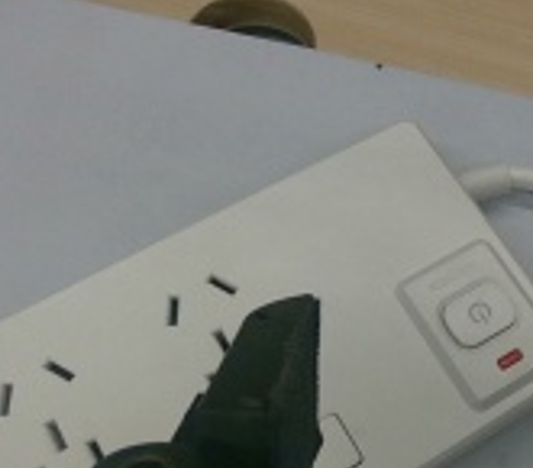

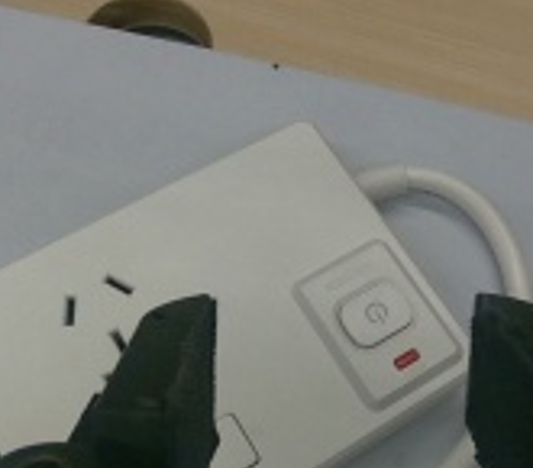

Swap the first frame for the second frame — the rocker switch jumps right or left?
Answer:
left
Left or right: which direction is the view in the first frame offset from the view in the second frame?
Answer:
left
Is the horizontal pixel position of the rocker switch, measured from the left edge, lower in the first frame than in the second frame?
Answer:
no
